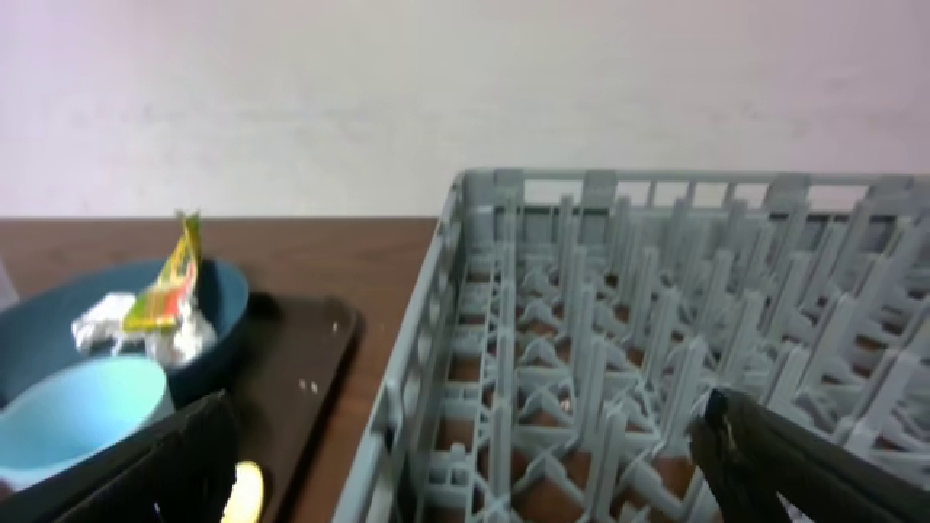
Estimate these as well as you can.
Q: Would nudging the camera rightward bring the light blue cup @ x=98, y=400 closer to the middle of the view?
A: no
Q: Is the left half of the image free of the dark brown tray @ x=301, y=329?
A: no
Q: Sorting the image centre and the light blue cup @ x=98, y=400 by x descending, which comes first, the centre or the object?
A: the centre
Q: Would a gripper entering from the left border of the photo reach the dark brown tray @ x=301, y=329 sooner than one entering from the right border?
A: yes
